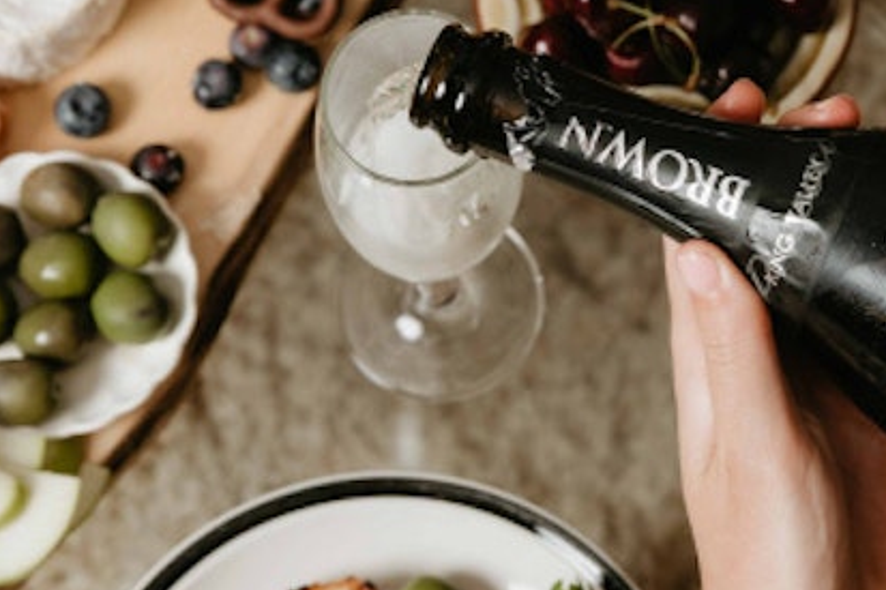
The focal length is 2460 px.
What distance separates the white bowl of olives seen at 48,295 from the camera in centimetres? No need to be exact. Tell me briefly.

Looks like 79 centimeters.

